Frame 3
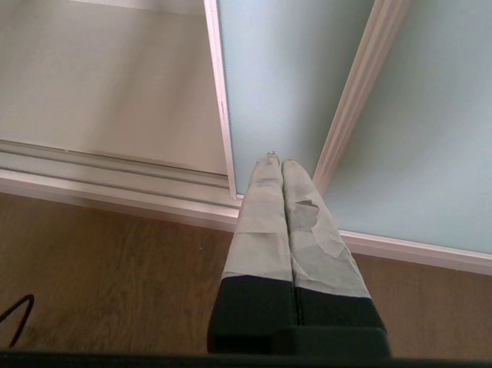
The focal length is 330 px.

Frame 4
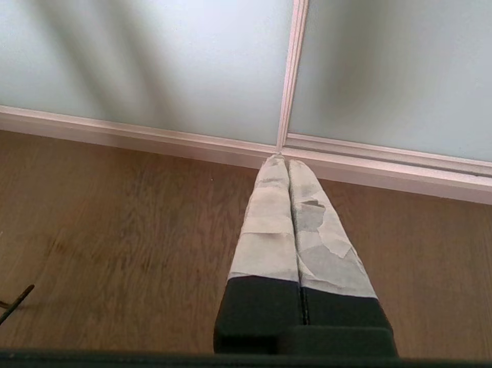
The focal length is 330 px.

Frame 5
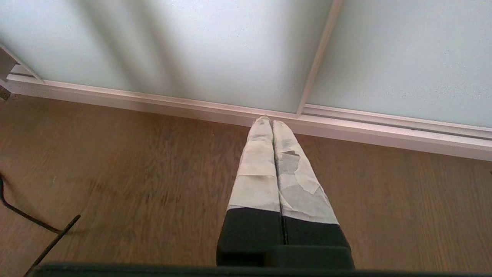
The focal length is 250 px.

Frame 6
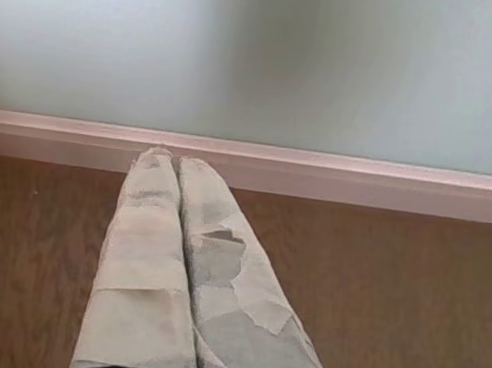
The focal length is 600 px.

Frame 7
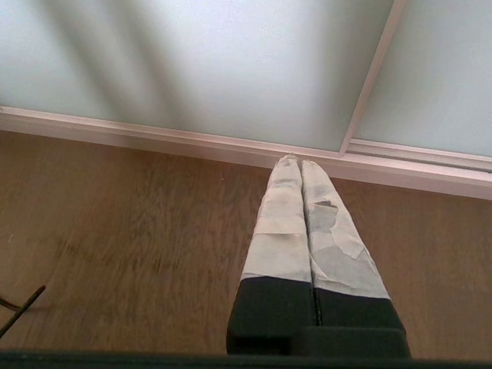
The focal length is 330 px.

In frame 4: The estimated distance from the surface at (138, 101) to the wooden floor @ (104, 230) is 30.9 cm.
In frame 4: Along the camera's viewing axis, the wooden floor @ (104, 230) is 76.8 cm out.
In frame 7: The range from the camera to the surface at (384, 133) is 64.4 cm.
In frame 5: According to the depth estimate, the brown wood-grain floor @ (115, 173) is 76.0 cm from the camera.
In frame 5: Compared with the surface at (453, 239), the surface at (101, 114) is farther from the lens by 15.8 cm.
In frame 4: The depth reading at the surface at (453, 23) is 42.3 cm.
